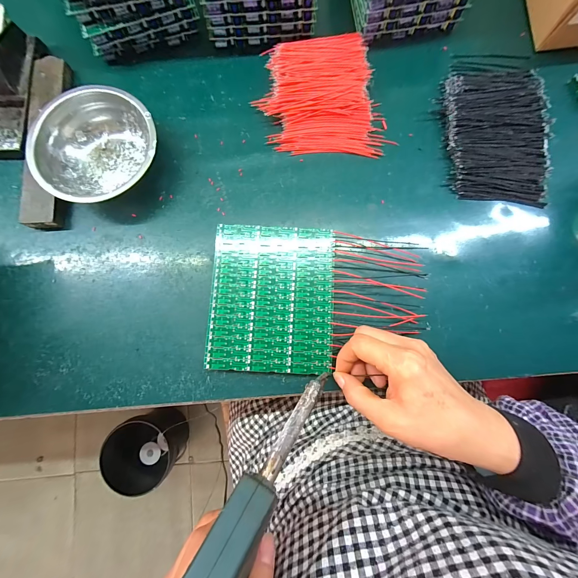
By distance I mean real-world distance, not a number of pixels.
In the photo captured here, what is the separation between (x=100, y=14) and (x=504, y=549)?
22.53 inches

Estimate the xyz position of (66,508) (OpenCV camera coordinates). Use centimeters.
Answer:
(-71.3, 70.3, 86.0)

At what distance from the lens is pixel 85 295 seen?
29.1 cm

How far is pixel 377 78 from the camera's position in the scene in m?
0.326

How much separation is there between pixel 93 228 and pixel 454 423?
0.393 metres

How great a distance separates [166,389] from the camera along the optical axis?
0.276 m

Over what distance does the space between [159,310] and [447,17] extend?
18.54 inches

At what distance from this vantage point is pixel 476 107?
11.64 inches

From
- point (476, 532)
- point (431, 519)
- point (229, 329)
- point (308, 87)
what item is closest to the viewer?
point (476, 532)

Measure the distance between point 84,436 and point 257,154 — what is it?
1077 mm

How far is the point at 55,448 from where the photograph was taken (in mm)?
898

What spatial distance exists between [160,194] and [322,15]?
380 mm

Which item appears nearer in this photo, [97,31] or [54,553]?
[97,31]

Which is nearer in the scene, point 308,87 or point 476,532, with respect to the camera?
point 476,532

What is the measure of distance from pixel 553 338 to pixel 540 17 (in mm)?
370

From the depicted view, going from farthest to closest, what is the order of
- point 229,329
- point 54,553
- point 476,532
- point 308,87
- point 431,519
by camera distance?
point 54,553 → point 308,87 → point 229,329 → point 431,519 → point 476,532

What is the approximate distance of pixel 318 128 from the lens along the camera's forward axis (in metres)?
0.310

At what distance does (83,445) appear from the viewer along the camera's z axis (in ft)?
2.916

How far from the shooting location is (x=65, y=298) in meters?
0.291

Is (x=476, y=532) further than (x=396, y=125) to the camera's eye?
No

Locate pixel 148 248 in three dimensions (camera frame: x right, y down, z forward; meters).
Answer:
(-0.156, -0.045, 0.298)

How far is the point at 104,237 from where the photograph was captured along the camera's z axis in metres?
0.300

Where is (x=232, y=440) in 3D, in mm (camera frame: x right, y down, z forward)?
(-83, 222, 391)
